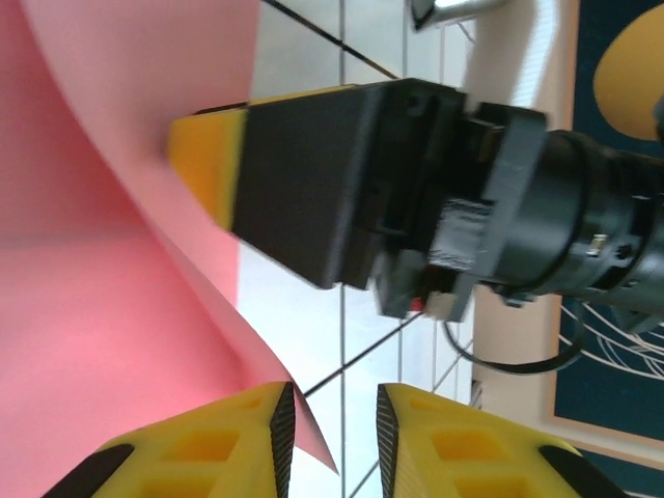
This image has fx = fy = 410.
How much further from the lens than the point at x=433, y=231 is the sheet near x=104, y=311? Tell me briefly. Close to 2.4cm.
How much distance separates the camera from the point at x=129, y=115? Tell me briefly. Maybe 13.3cm.
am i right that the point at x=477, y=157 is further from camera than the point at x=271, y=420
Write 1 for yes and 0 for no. 1
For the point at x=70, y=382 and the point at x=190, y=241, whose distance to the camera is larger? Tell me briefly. The point at x=190, y=241, I'd say.
